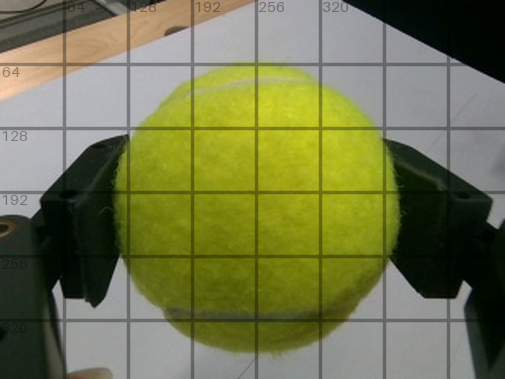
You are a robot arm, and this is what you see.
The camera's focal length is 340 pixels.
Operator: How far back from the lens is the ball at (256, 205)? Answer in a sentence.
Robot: From the viewpoint of this photo, the ball at (256, 205) is 68 mm away.
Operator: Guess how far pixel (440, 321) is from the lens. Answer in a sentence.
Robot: The estimated depth of pixel (440, 321) from the camera is 246 mm.
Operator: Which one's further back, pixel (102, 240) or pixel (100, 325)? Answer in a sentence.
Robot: Of pixel (102, 240) and pixel (100, 325), the more remote from the camera is pixel (100, 325).
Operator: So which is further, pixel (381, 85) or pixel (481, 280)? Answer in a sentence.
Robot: Of pixel (381, 85) and pixel (481, 280), the one farther from the camera is pixel (381, 85).
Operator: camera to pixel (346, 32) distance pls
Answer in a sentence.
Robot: The estimated depth of pixel (346, 32) from the camera is 479 mm.
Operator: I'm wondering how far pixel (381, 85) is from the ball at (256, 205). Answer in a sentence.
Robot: Taking depth into account, the ball at (256, 205) and pixel (381, 85) are 397 mm apart.
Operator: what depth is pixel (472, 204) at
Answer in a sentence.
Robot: From where the picture was taken, pixel (472, 204) is about 78 mm away.
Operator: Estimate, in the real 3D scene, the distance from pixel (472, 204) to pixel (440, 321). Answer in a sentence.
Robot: A straight line from pixel (472, 204) to pixel (440, 321) would be 206 mm long.
